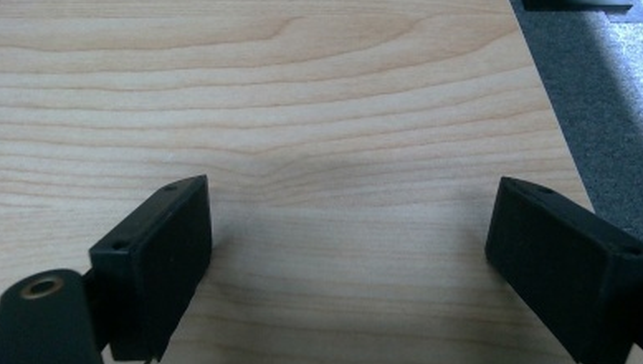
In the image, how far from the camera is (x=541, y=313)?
0.075 metres

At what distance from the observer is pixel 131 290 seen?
60 mm

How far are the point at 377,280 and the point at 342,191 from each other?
2.9 centimetres

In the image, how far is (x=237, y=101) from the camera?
12.8cm

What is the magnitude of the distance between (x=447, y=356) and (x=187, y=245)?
70 millimetres

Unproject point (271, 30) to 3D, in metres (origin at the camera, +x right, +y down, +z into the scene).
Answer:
(-0.020, -0.062, 0.145)

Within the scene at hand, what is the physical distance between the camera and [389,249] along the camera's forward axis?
0.105 metres

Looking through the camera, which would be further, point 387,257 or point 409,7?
point 409,7

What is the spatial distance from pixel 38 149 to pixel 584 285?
155 mm

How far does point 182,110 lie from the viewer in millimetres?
126

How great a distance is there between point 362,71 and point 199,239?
0.088 metres

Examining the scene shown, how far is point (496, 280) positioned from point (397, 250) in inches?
1.12

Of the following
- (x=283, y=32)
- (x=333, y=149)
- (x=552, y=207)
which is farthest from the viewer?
(x=283, y=32)

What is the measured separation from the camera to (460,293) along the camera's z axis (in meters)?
0.100

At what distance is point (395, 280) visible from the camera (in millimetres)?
101

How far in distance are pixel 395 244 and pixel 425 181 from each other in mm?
24

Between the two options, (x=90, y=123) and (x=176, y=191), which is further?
(x=90, y=123)

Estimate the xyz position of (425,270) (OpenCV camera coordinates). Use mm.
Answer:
(29, 25, 102)

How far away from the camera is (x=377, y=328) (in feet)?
0.313

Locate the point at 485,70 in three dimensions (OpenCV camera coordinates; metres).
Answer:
(0.062, -0.042, 0.137)

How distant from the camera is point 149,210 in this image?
0.232 feet

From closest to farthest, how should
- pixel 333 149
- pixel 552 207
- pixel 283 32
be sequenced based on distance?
1. pixel 552 207
2. pixel 333 149
3. pixel 283 32
